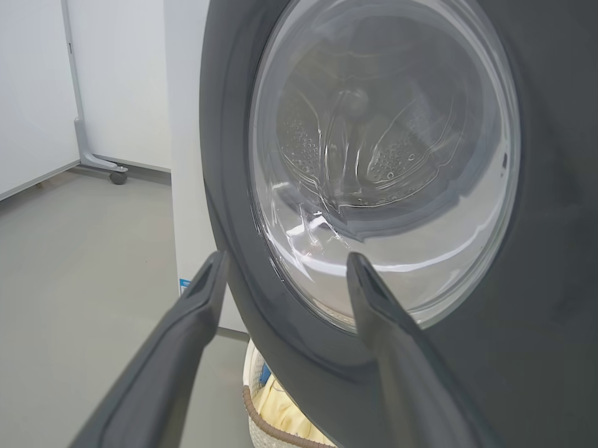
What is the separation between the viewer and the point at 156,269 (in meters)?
0.766

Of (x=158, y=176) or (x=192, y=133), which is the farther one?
(x=158, y=176)

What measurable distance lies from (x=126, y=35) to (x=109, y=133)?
1.108ft

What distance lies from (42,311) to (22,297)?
74 millimetres

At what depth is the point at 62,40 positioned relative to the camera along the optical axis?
35.26 inches

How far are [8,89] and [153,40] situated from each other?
43.7cm

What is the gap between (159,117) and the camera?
1.011m

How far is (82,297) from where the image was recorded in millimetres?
654

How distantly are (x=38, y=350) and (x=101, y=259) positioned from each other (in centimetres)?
26.9

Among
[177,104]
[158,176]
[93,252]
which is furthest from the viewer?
[158,176]

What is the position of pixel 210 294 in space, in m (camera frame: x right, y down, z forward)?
(-0.025, 0.020, 0.087)

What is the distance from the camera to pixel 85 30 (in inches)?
34.64

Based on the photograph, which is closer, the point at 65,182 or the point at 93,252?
the point at 93,252

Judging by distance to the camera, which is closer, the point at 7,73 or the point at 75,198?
the point at 7,73

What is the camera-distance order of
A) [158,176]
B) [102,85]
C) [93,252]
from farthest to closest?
[158,176], [102,85], [93,252]

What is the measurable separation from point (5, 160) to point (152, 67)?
51.4 cm

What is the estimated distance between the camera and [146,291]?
0.697 m

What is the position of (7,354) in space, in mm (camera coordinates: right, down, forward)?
(-527, 238, 519)

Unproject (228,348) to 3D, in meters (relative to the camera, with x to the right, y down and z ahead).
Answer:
(-0.139, 0.247, 0.610)

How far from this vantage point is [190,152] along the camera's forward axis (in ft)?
1.408

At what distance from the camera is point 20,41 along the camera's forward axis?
0.807 m

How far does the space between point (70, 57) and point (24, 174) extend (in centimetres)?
40.6

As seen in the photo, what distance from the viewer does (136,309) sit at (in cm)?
65.1
